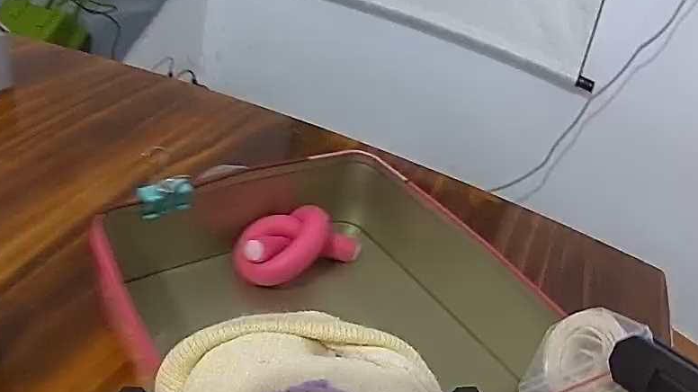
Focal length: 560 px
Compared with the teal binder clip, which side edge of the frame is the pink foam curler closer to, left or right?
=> right
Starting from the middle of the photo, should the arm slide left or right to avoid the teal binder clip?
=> right
